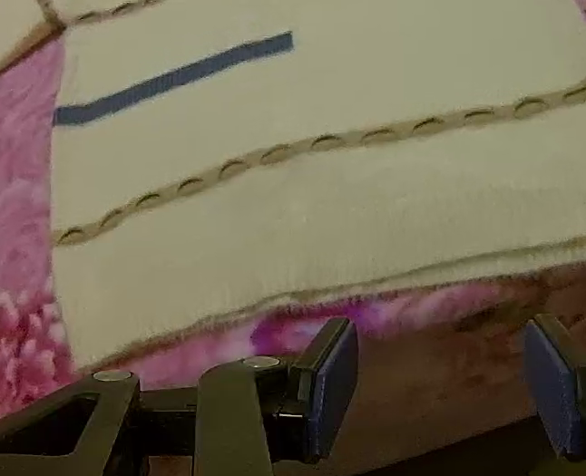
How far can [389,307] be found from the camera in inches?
16.94

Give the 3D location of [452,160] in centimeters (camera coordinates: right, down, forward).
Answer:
(10.5, -5.2, 44.3)

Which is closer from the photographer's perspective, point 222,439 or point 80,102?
point 222,439

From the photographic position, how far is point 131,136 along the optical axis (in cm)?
53.6

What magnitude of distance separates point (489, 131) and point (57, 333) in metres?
0.35

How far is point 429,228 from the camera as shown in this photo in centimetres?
43.1

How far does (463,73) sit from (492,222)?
118mm

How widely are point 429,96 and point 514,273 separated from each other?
14.2cm

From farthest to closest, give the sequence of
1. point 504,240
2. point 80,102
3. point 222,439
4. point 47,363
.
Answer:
1. point 80,102
2. point 47,363
3. point 504,240
4. point 222,439

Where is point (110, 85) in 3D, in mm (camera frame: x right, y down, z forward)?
(-162, -128, 571)

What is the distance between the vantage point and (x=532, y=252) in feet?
1.34

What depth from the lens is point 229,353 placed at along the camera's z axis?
45.6cm

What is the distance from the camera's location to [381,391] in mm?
509

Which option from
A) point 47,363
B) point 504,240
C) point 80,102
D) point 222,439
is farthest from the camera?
point 80,102

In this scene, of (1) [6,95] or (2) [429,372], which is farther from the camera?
(1) [6,95]

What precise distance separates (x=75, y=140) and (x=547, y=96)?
379mm

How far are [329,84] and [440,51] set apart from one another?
0.09 m

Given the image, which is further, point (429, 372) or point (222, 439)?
point (429, 372)

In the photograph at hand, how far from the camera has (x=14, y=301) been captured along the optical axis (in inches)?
20.34

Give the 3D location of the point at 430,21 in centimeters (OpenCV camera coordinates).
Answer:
(10.2, -16.6, 49.6)

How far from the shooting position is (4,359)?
1.633 feet

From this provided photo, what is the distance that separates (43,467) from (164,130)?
473 mm

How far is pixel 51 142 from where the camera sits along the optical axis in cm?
58.0
